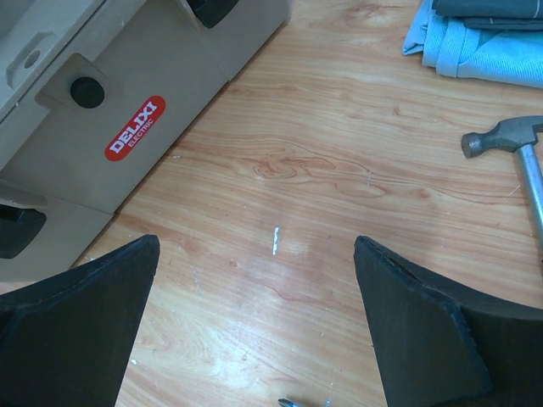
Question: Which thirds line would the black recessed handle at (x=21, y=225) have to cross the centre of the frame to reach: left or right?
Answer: right

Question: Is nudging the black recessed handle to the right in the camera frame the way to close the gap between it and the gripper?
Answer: yes

